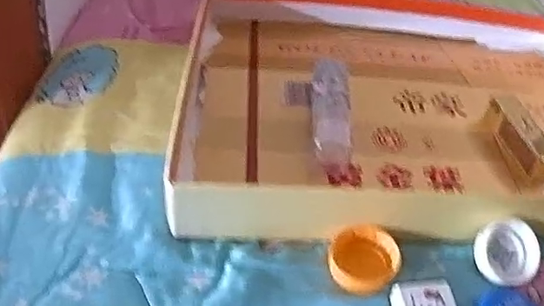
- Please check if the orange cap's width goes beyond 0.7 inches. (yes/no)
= yes
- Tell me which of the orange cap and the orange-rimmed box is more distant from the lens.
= orange-rimmed box
